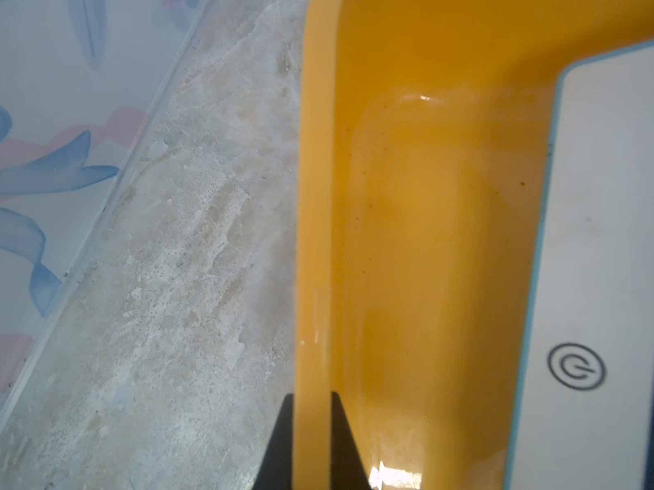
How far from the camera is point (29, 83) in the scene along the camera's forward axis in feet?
0.616

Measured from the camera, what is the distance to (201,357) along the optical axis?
180mm

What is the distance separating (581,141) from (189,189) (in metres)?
0.223

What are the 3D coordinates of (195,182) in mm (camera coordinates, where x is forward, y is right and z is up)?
(207, -102, 45)

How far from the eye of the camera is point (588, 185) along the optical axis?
0.347ft

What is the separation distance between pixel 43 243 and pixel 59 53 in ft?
0.483

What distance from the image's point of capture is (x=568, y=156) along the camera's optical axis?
10.7 cm

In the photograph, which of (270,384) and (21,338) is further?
(21,338)

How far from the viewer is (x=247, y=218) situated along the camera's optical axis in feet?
0.646

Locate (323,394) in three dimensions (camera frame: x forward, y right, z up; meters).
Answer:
(0.067, -0.001, -0.034)

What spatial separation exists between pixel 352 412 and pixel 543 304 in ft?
0.320

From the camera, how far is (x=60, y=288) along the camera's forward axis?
251 mm

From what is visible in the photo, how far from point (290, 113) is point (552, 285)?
188 mm

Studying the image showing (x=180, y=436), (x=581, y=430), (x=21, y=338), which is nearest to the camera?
(x=581, y=430)

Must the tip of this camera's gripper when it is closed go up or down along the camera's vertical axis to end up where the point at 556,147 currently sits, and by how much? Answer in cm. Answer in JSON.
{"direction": "up", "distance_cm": 8.5}

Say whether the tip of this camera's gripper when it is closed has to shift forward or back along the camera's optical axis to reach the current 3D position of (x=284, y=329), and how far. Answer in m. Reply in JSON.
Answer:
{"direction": "forward", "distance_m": 0.084}

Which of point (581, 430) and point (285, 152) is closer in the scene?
point (581, 430)

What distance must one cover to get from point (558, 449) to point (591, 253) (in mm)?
63

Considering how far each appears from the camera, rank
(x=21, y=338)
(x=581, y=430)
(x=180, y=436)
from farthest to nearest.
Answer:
1. (x=21, y=338)
2. (x=180, y=436)
3. (x=581, y=430)

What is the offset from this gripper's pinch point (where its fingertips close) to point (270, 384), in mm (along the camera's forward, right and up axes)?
(78, -31, -32)

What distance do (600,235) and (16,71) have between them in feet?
1.119

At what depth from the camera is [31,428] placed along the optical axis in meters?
0.181

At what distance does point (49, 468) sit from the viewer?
0.571 ft

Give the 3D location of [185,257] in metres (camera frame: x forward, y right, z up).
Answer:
(0.196, -0.104, -0.008)

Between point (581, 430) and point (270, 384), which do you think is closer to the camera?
point (581, 430)

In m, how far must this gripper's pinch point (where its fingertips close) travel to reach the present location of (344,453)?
0.030

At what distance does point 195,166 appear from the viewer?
0.210 meters
